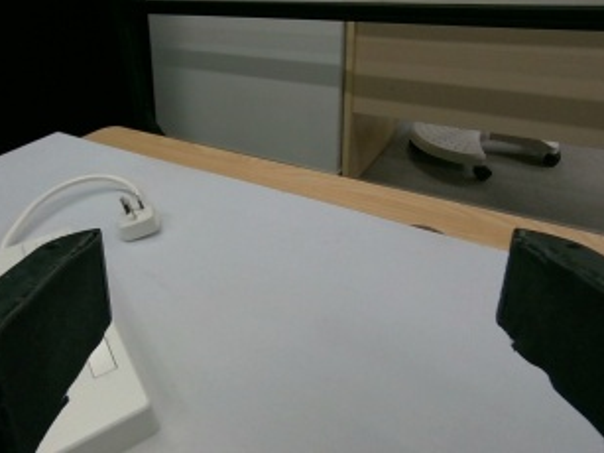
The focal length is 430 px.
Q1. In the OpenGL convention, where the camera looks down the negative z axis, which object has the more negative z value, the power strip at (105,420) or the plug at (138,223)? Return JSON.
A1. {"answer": "the plug"}

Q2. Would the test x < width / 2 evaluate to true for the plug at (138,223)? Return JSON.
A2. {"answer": "yes"}

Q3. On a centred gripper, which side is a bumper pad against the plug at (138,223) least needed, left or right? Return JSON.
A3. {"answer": "right"}

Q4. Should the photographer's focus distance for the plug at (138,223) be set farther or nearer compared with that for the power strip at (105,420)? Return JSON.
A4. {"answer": "farther"}

